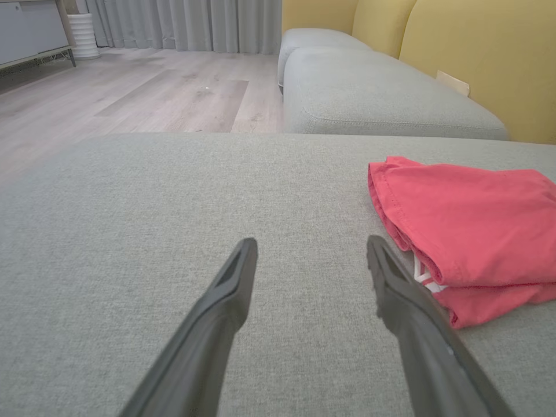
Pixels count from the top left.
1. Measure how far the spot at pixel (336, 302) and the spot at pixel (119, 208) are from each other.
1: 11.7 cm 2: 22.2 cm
2
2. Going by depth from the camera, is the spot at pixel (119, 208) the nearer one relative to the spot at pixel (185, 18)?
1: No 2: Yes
2
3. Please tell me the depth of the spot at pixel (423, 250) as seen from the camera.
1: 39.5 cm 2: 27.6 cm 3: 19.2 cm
3
